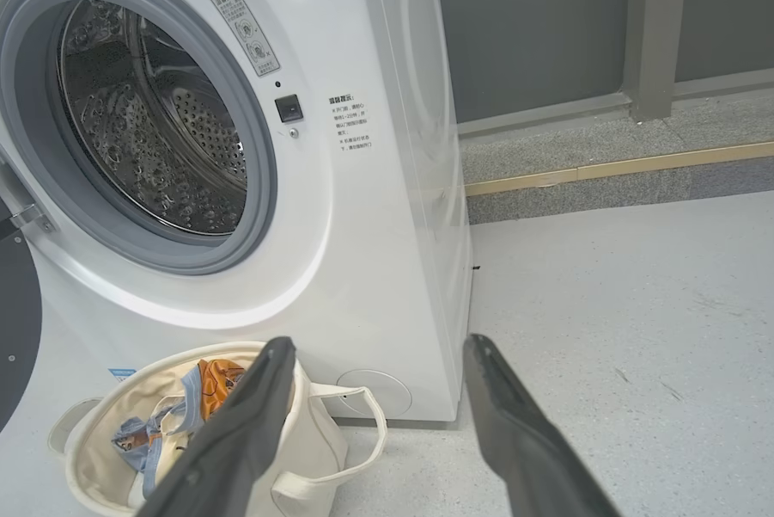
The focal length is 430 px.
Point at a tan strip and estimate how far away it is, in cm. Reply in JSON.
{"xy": [566, 175], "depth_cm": 98.8}
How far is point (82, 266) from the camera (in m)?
0.61
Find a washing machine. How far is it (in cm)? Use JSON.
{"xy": [253, 220], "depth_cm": 48.8}
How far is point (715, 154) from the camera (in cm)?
88.7
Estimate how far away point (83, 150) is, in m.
0.53
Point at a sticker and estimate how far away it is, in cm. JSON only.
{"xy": [349, 108], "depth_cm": 37.3}
